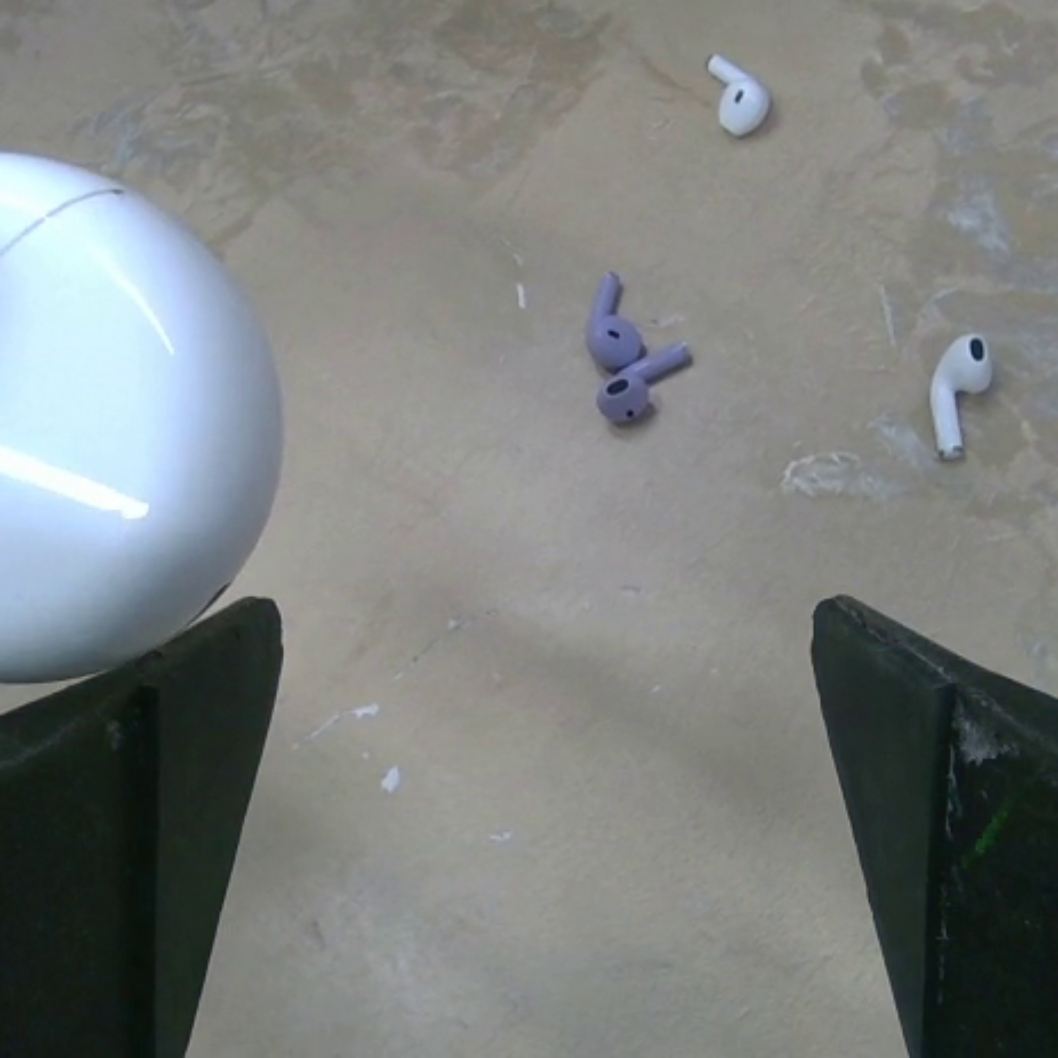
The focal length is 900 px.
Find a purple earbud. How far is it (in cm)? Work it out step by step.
Position in the image: (624, 394)
Edges: (605, 416), (686, 346)
Size in pixels = √((686 - 605)² + (416 - 346)²) = 107 px
Physical size ≈ 3.3 cm
Distance = focal length × physical size / size in pixels = 900 × 3.3 / 107 = 27.8 cm
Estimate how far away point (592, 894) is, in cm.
23.7
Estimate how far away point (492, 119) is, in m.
0.320
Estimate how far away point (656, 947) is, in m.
0.229
